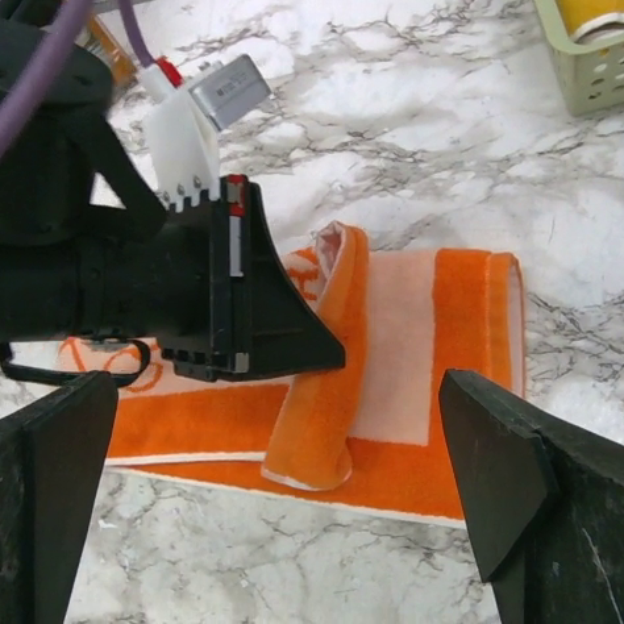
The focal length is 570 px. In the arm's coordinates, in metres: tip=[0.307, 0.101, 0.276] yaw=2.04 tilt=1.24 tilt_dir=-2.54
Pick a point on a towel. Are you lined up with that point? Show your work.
Towel: at (589, 24)
Spot straight below the gripper: (430, 458)
Offset right in the picture ≈ 0.130 m
Offset up in the picture ≈ 0.250 m
Picture right, in the arm's axes = (cos(yaw), sin(yaw)) = (cos(2.04), sin(2.04)) = (-0.452, 0.892)
Picture up, in the arm's axes = (-sin(yaw), cos(yaw)) = (-0.892, -0.452)
Move = offset right × picture right + offset up × picture up = 0.130 × (-0.452, 0.892) + 0.250 × (-0.892, -0.452) = (-0.282, 0.003) m
New position = tip + move = (0.307, 0.101) + (-0.282, 0.003) = (0.025, 0.104) m
Distance to move = √((-0.282)² + 0.003²) = 0.282 m
Lined up (within 0.02 m)? 0.282 ≥ 0.02, so no
